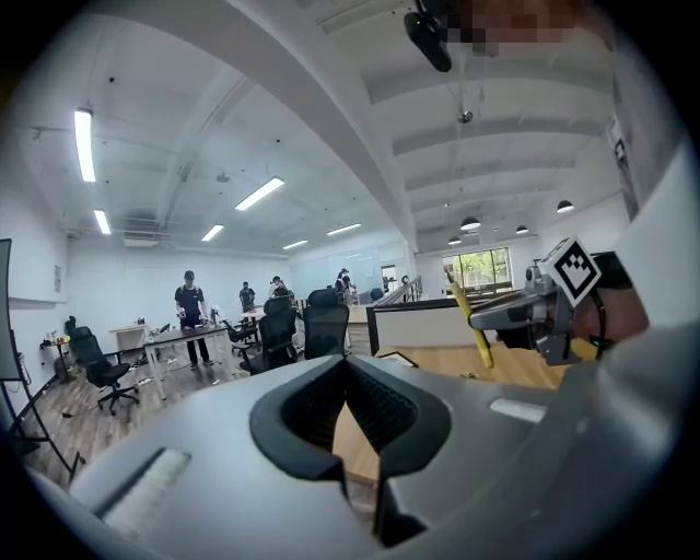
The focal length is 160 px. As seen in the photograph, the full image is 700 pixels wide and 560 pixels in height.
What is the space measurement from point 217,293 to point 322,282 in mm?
3778

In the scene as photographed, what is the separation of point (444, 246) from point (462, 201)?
1900 mm

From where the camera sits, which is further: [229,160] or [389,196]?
[229,160]

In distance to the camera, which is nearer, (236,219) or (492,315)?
(492,315)

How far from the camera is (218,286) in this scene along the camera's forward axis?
456.1 cm

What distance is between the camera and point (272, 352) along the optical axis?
1278 mm

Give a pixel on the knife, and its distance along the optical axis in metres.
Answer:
(482,346), 0.189 metres

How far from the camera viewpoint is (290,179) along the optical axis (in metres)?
3.479

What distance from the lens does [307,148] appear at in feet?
8.579

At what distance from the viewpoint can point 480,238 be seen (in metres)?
5.384

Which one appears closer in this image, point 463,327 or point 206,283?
point 463,327

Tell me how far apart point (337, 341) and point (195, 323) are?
9.501ft

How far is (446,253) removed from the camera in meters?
5.919

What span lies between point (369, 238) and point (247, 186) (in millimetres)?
4254

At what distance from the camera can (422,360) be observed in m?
0.769

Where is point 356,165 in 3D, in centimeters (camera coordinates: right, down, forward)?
(8.3, -95.5, 124.3)

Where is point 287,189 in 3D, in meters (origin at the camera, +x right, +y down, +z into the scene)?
(-1.531, -2.282, 3.840)

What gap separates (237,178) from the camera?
290.3cm
